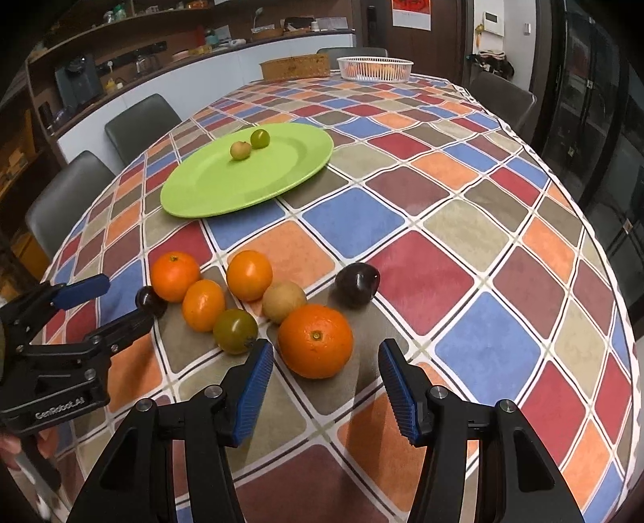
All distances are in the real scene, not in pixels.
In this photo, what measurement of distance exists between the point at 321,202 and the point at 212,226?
0.11 meters

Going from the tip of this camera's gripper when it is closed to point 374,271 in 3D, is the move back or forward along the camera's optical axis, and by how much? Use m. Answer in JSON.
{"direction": "forward", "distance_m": 0.024}

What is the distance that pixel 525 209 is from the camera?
0.681 feet

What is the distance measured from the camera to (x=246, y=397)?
0.257ft

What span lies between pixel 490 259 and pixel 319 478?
7.85 inches

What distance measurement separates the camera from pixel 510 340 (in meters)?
0.13

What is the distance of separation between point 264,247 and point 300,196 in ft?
0.23

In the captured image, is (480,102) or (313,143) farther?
(480,102)

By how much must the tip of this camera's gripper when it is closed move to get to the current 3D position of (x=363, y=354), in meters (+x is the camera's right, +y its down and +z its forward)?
(0.021, 0.009, 0.013)

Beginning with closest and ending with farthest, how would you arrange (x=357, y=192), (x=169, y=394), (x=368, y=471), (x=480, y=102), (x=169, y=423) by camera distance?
(x=169, y=423), (x=368, y=471), (x=169, y=394), (x=357, y=192), (x=480, y=102)

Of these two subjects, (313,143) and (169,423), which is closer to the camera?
(169,423)

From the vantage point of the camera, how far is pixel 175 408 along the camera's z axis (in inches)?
2.68

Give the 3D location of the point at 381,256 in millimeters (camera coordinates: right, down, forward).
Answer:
(42, -15, 183)

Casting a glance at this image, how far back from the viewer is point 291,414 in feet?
0.41

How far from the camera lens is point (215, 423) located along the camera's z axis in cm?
6.4

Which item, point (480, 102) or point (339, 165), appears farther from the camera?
point (480, 102)

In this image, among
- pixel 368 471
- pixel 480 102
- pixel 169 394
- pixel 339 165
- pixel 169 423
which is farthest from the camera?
pixel 480 102

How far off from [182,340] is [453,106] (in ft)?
2.22

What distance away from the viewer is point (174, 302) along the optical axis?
0.16 meters

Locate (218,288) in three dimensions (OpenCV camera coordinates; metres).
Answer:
(-0.071, 0.007, 0.154)

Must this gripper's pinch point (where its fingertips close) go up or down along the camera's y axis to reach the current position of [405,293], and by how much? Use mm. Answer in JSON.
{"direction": "up", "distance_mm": 26}

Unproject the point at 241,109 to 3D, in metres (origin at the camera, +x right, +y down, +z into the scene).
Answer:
(-0.213, -0.426, 0.499)

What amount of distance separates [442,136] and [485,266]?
26.2 centimetres

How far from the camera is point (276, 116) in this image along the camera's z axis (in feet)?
1.34

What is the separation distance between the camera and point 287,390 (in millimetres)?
132

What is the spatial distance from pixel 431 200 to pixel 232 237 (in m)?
0.19

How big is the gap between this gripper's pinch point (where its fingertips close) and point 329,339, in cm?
1.4
